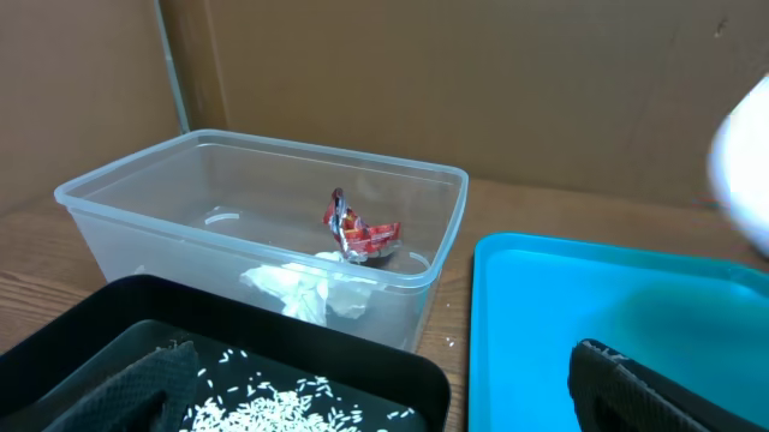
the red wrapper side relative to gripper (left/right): Left
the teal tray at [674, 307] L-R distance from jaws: Right by 10.7 inches
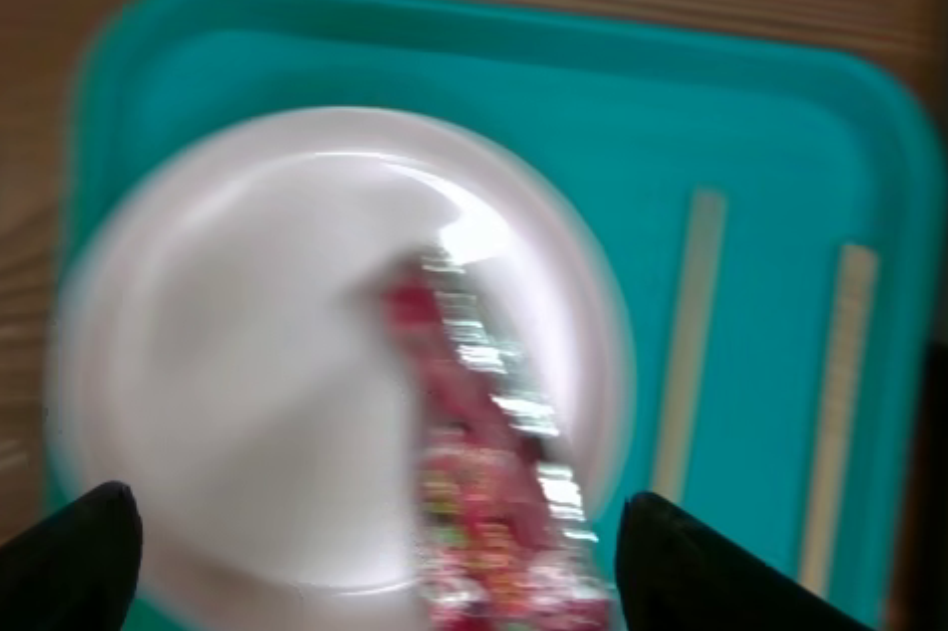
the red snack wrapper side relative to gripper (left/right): Right
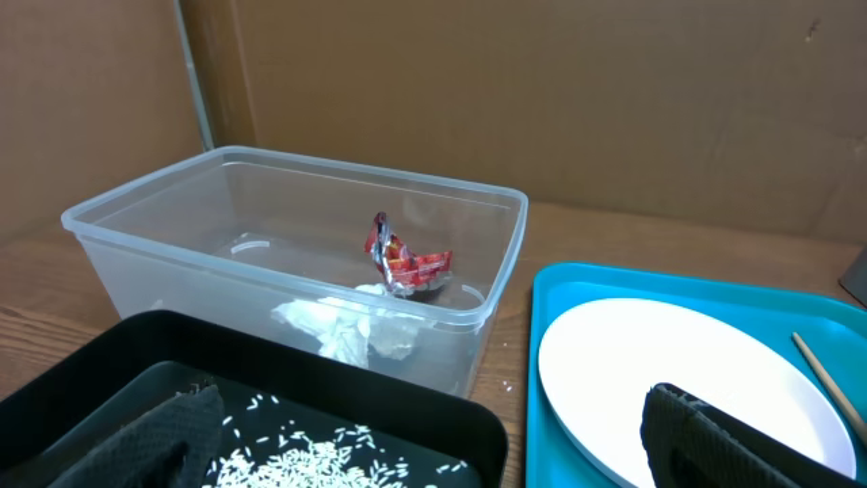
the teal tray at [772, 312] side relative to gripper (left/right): Right
